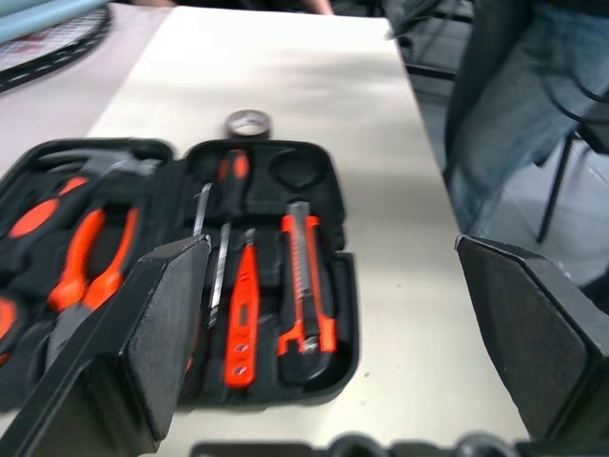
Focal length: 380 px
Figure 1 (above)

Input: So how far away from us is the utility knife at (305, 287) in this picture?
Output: 268 mm
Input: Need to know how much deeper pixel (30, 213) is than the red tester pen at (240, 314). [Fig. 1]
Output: 41 mm
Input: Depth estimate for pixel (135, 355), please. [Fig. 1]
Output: 61 mm
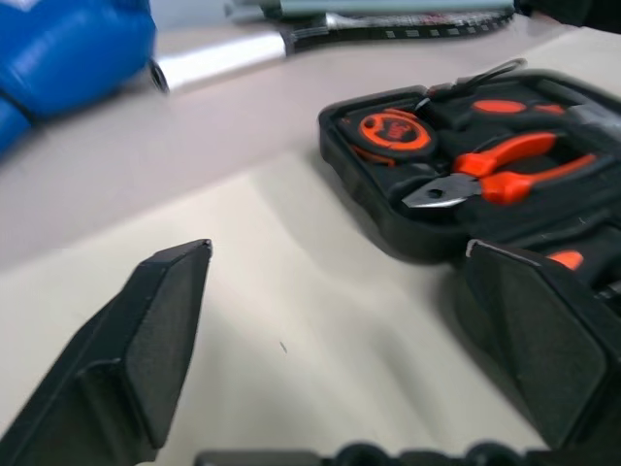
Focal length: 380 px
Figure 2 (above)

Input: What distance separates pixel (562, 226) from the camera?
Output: 178 mm
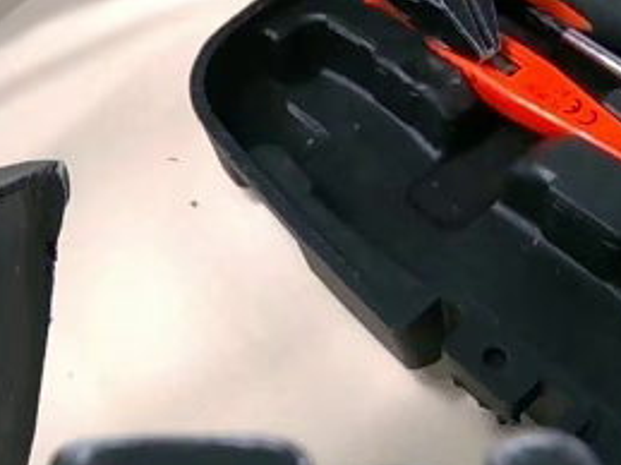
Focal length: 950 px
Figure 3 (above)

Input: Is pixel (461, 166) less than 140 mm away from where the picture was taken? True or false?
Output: false
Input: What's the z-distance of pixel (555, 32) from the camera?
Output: 257 mm
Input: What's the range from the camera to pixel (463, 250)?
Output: 231 mm
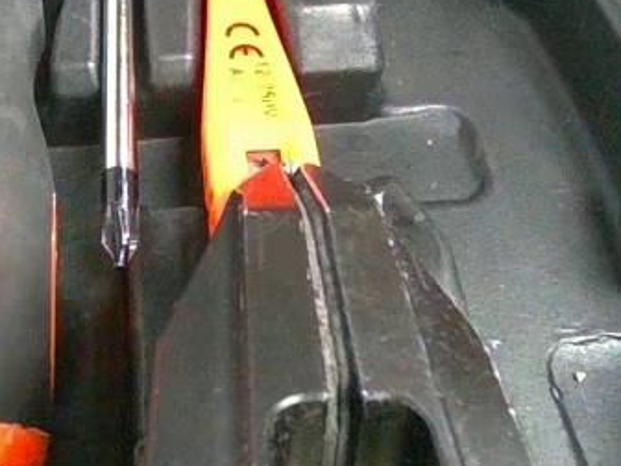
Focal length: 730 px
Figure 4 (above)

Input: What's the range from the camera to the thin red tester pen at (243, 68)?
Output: 112 mm
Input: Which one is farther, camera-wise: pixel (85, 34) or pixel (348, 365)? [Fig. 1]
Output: pixel (85, 34)
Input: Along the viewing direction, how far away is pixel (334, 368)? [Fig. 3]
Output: 229 mm
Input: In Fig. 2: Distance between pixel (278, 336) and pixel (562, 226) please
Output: 142 mm
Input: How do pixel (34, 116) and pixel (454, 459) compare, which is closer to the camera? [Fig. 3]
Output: pixel (454, 459)
